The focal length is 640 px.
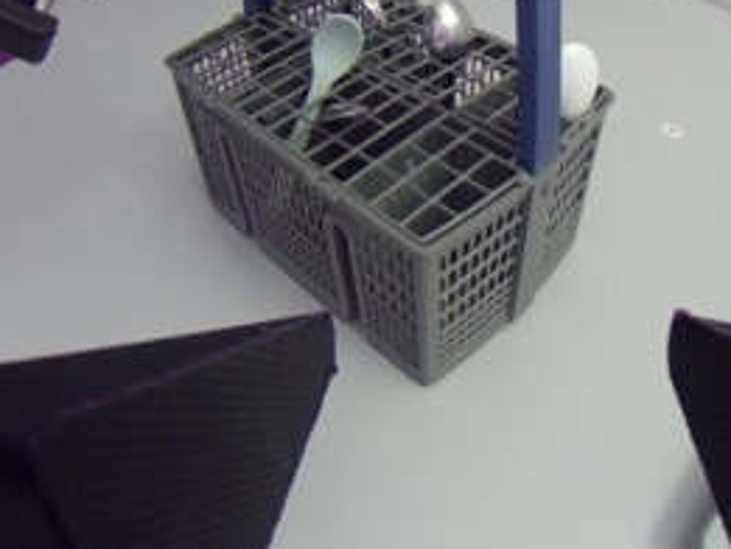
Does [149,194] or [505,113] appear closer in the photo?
[505,113]

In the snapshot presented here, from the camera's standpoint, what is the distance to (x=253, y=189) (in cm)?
35.4

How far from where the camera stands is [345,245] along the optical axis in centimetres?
31.2

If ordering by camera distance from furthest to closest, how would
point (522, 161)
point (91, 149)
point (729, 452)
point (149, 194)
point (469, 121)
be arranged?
point (91, 149)
point (149, 194)
point (469, 121)
point (522, 161)
point (729, 452)

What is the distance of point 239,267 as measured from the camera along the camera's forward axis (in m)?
0.41

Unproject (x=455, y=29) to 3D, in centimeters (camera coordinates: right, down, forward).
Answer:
(4.5, -13.1, 32.0)

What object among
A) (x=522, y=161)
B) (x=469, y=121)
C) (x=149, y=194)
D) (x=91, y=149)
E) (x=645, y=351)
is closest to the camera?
(x=522, y=161)

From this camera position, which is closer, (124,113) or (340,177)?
(340,177)

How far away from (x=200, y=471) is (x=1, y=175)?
1.710 feet

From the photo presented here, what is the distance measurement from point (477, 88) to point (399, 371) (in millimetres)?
158

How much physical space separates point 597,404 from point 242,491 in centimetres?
28.1

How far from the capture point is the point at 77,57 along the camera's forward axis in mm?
600

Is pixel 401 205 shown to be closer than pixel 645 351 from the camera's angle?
Yes

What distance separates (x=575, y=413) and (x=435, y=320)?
99 mm

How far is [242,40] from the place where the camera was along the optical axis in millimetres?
367

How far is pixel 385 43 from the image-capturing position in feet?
1.12

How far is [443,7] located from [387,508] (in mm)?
261

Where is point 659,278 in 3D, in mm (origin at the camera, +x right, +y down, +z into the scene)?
(183, 7, 370)

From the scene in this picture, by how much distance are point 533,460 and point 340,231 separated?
150mm

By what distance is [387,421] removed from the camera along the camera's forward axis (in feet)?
1.09

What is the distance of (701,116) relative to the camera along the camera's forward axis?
0.47 metres

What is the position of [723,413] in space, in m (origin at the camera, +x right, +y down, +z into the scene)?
(0.051, 0.022, 0.081)

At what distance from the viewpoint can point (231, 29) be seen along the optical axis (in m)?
0.37
